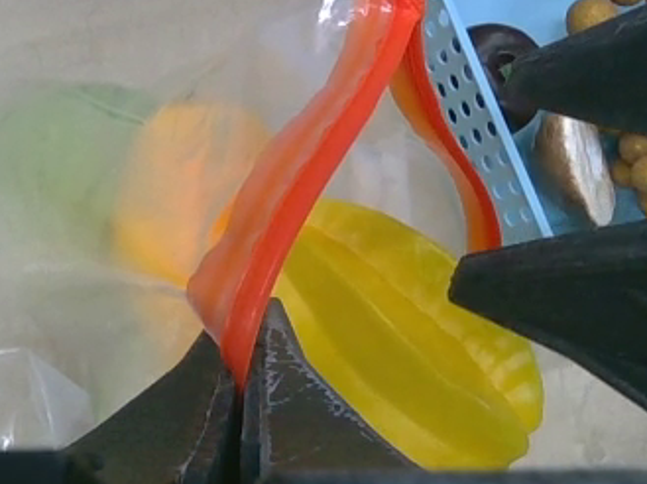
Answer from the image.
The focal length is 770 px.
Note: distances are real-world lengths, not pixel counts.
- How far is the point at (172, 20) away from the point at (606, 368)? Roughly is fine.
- 12 inches
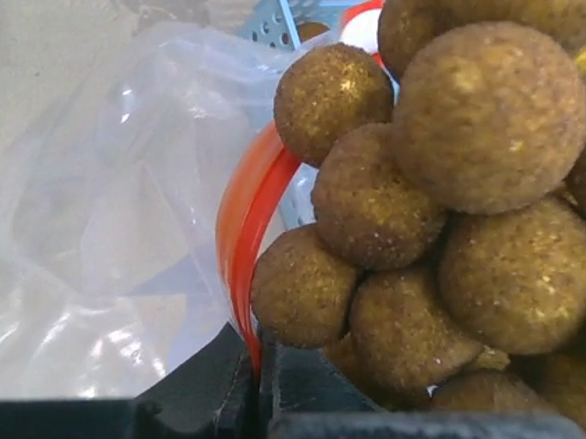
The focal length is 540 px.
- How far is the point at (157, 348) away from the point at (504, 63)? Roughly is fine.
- 12 inches
